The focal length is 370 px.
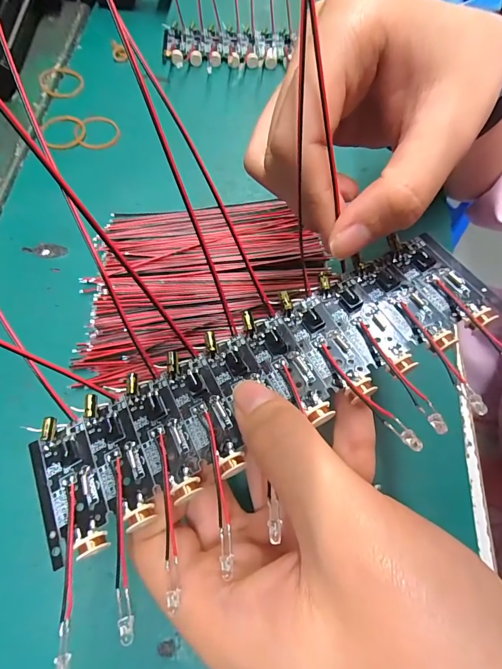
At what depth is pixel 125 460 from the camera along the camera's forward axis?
120 millimetres

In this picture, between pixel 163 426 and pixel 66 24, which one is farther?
pixel 66 24

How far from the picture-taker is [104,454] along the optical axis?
12.2 cm

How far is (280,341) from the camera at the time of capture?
5.21 inches

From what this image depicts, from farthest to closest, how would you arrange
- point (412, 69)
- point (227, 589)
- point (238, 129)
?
1. point (238, 129)
2. point (412, 69)
3. point (227, 589)

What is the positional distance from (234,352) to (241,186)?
6.98 inches

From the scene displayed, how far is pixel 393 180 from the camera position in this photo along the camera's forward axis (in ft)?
0.386

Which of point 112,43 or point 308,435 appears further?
point 112,43

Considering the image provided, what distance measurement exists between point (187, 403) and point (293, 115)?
100mm

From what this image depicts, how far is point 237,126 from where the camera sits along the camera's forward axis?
286 millimetres

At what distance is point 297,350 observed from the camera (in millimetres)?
130

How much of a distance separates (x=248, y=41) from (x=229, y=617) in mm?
398

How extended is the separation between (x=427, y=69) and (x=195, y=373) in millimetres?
123

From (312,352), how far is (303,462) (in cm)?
4.7

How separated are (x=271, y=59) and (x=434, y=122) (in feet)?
0.842

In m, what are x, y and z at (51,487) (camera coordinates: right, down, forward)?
(-0.064, 0.049, 0.119)

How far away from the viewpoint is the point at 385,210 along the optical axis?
0.118 metres

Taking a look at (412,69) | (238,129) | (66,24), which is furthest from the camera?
(66,24)

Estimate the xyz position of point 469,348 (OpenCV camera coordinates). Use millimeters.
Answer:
(205, 13, 346)

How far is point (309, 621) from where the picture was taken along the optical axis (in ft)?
0.261

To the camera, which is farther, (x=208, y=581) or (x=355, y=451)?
(x=355, y=451)

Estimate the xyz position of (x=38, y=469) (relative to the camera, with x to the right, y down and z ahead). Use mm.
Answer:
(-70, 45, 122)

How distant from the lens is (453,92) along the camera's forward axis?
0.117 metres
